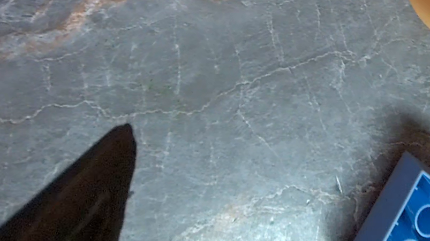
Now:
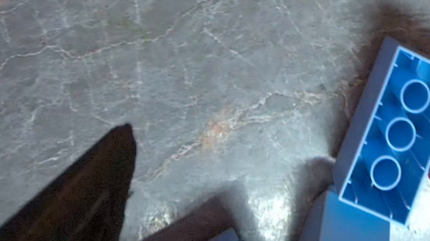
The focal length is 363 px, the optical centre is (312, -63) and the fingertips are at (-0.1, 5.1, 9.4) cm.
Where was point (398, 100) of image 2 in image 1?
[411, 222]
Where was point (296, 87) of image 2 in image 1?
[313, 184]
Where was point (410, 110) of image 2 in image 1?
[421, 233]
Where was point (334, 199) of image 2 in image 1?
out of view
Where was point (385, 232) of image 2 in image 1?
out of view
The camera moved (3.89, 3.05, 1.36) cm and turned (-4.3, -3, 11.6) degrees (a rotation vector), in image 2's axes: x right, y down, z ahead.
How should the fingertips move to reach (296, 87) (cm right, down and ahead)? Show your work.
Match in image 1: (313, 184)
Lens distortion: small
Without the rotation = (313, 184) rotated by (4.3, 3, -11.6) degrees = (376, 140)
Parallax in x = 376 − 296 = 80 px
Pixels from centre = 376 − 312 = 64 px
Depth = (focal length × move right − pixels from centre × move ahead) ÷ parallax = (363 × 3.89 − 64 × 1.36) ÷ 80 = (1412.07 − 87.04) ÷ 80 = 1325.03 ÷ 80 = 16.6 cm
Right of the camera ≈ -0.7 cm
Down from the camera ≈ 6.4 cm
Offset = (right, down, depth) − fingertips = (-0.7, 6.4, 16.6) − (-0.1, 5.1, 9.4) = (-0.6, 1.3, 7.2) cm
Would the fingertips close on that exact spot? no
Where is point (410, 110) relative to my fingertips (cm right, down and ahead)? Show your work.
Match in image 1: (421, 233)
Lens distortion: small
Without the rotation = (421, 233) rotated by (4.3, 3, -11.6) degrees = (489, 168)
Parallax in x = 489 − 410 = 79 px
Pixels from centre = 489 − 312 = 177 px
Depth = (focal length × move right − pixels from centre × move ahead) ÷ parallax = (363 × 3.89 − 177 × 1.36) ÷ 79 = (1412.07 − 240.72) ÷ 79 = 1171.35 ÷ 79 = 14.8 cm
Right of the camera ≈ 4.0 cm
Down from the camera ≈ 6.6 cm
Offset = (right, down, depth) − fingertips = (4.0, 6.6, 14.8) − (-0.1, 5.1, 9.4) = (4.1, 1.5, 5.4) cm
Would the fingertips close on that exact spot? no
